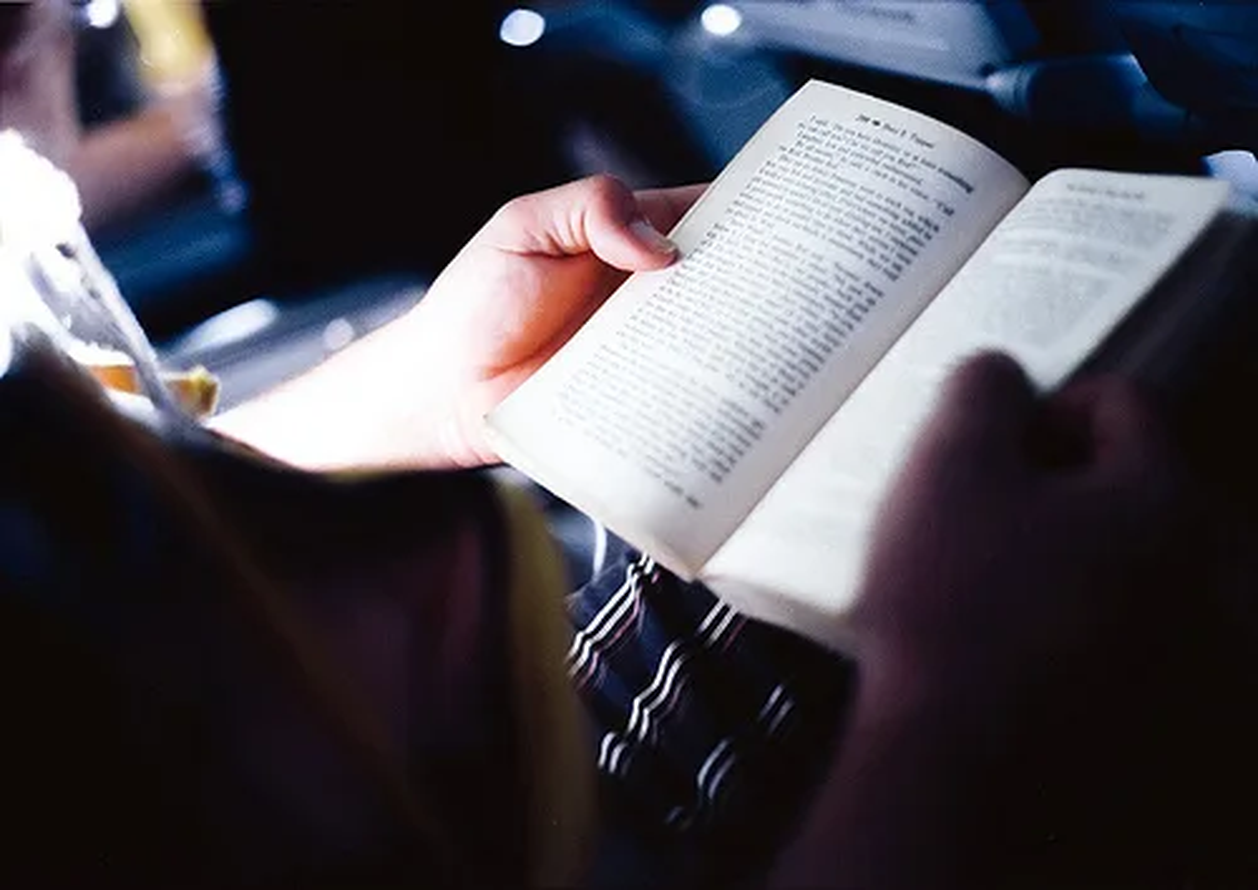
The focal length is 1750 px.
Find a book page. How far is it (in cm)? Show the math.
Position in the image: (753, 320)
Edge pixels: (572, 501), (949, 129)
Size in pixels = sqrt((949 - 572)^2 + (501 - 129)^2) = 530 px
Physical size: about 16.5 cm
Depth = focal length * physical size / size in pixels = 1750 * 16.5 / 530 = 54.5 cm
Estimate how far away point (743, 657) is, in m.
0.573
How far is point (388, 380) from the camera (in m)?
0.677
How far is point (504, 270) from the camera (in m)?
0.639
